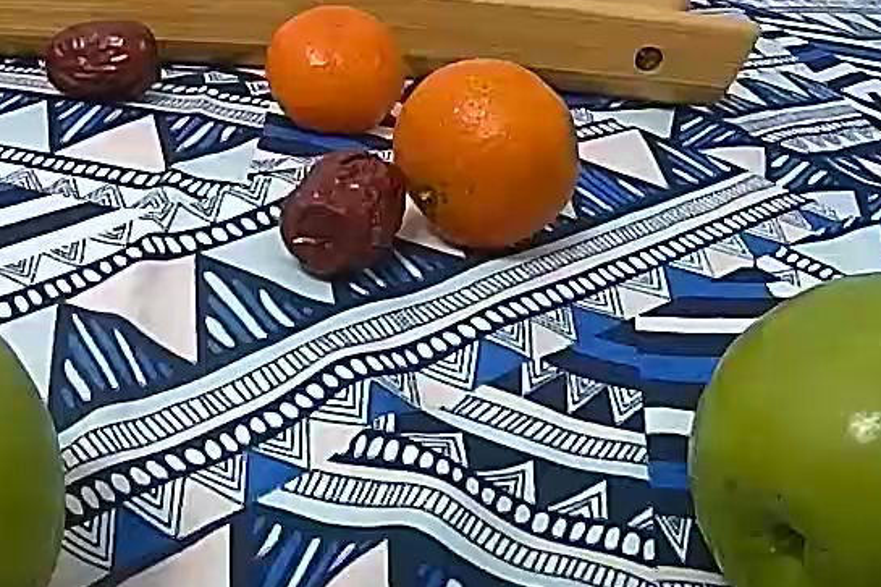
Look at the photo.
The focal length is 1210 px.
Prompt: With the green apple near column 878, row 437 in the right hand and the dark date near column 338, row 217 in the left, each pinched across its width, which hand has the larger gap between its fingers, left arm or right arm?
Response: right arm

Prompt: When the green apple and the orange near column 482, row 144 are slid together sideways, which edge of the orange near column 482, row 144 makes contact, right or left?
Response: right

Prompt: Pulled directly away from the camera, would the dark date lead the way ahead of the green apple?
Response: yes

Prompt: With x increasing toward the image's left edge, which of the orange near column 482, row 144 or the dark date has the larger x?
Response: the dark date

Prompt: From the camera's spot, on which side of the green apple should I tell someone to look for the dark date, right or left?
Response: left

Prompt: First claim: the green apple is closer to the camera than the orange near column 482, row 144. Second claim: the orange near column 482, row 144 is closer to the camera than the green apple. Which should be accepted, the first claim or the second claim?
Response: the first claim

